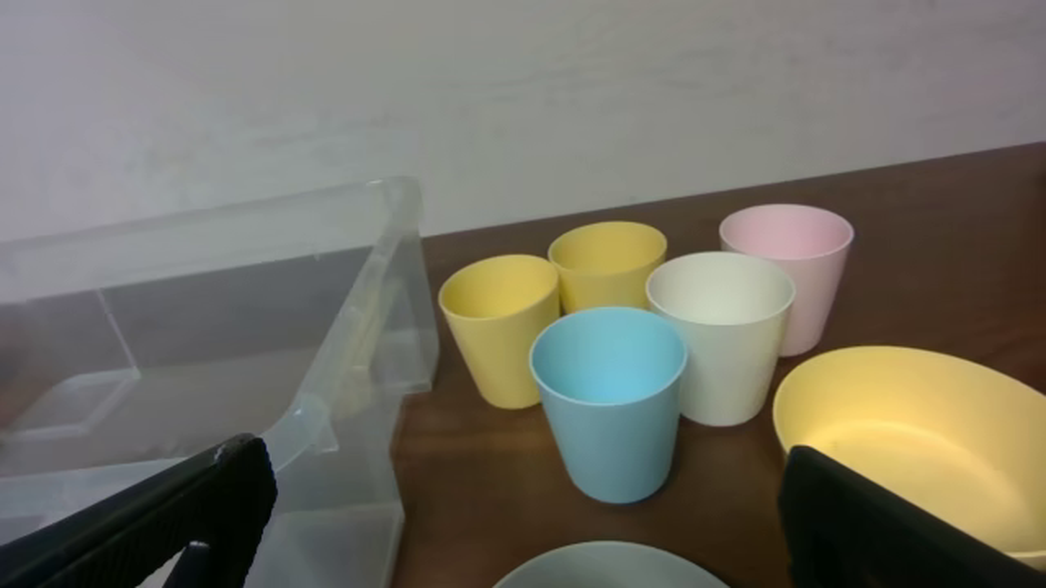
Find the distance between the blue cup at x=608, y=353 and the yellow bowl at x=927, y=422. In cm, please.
Around 17.1 cm.
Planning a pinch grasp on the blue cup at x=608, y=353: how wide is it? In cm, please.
About 6.1 cm across.
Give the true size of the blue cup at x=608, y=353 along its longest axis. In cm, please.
Estimated 10.0 cm.
